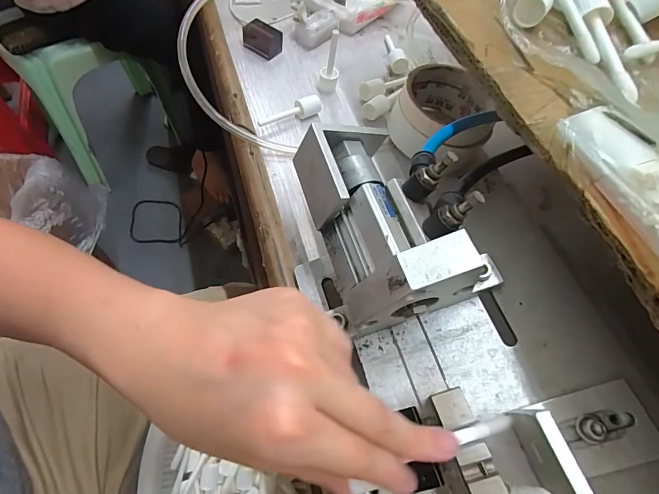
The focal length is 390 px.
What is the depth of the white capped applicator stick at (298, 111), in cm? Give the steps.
Edge pixels: (259, 125), (321, 102)
Physical size ≈ 6.5 cm
Size in the image = √((321 − 259)² + (125 − 102)²) = 66 px
Depth = focal length × physical size ÷ size in the image = 390 × 6.5 ÷ 66 = 38.4 cm
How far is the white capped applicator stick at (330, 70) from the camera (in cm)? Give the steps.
Edge pixels: (338, 29), (322, 93)
Physical size ≈ 6.4 cm
Size in the image = √((338 − 322)² + (93 − 29)²) = 66 px
Depth = focal length × physical size ÷ size in the image = 390 × 6.4 ÷ 66 = 37.8 cm
